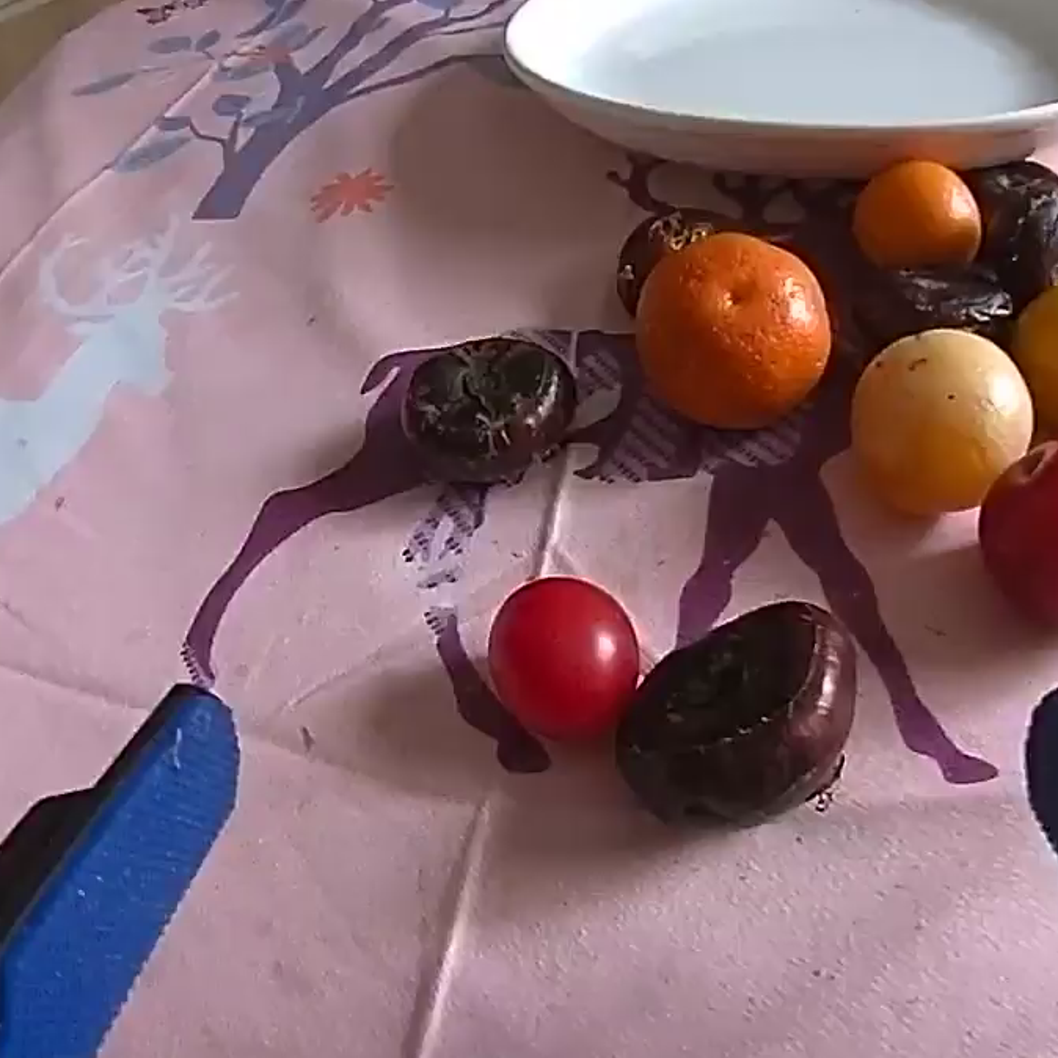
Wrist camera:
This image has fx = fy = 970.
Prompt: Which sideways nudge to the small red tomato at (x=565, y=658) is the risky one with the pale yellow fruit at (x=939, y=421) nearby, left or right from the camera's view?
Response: Right

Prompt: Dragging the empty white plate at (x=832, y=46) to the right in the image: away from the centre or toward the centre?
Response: Away from the centre

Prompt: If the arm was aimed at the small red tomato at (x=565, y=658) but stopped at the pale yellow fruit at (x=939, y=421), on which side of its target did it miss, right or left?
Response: Right

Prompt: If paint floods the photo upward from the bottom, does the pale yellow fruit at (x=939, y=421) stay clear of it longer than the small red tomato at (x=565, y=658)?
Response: Yes

